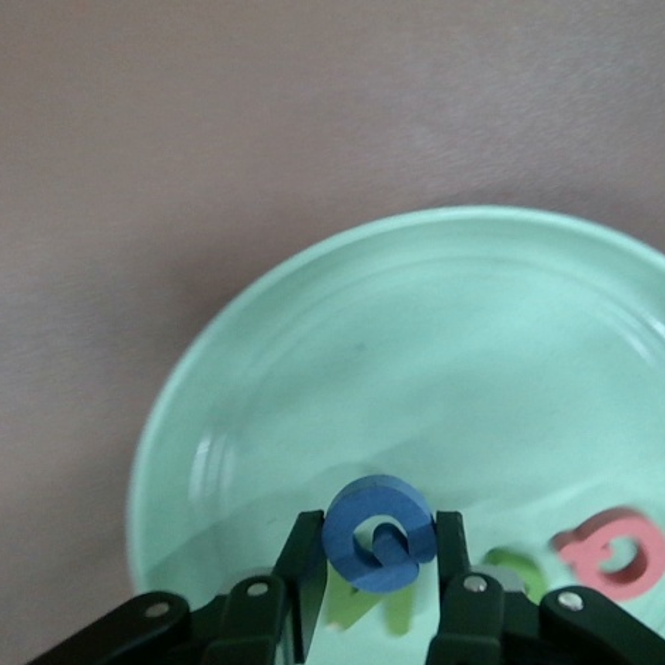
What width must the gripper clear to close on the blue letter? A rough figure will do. Approx. 31mm.
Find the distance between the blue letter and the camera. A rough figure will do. Approx. 151mm.
